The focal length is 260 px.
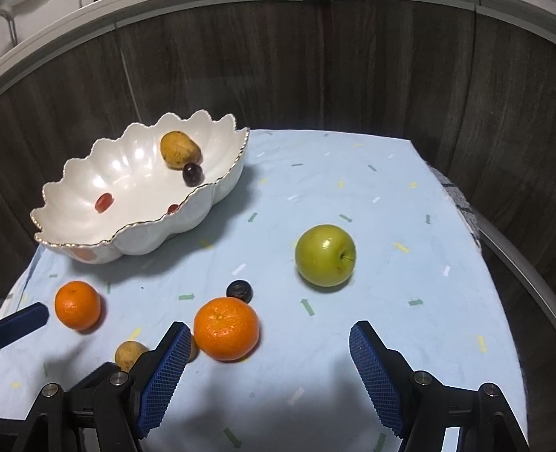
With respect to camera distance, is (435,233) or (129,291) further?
(435,233)

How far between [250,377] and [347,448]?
0.082 meters

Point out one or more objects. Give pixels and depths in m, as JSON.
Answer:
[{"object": "cloth", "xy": [394, 199], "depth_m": 0.283}, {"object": "apple", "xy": [325, 255], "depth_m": 0.185}]

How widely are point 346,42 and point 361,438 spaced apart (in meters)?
0.635

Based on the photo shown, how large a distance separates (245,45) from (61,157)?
459mm

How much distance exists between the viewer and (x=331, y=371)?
0.508ft

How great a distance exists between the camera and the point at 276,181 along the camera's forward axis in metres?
0.323

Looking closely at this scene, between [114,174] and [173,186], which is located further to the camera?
[114,174]

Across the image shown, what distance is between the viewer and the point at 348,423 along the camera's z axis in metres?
0.126

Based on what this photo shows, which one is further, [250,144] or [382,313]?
[250,144]

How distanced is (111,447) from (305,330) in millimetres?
157

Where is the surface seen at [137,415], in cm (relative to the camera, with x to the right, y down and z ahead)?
(-4.2, 5.5, 5.4)

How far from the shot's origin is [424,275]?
0.204m

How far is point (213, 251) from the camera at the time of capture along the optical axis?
0.804ft

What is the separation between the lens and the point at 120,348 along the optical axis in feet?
0.496

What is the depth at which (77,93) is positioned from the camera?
0.357 meters

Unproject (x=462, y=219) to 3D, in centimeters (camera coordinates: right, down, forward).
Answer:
(21.2, -1.4, 24.8)

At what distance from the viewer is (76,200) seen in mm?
292
